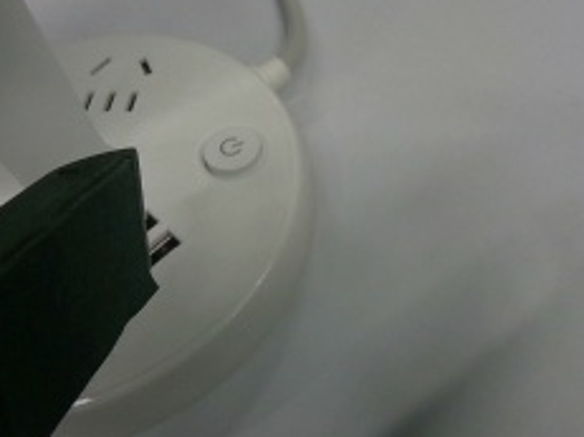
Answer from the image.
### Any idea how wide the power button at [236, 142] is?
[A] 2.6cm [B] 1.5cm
[B] 1.5cm

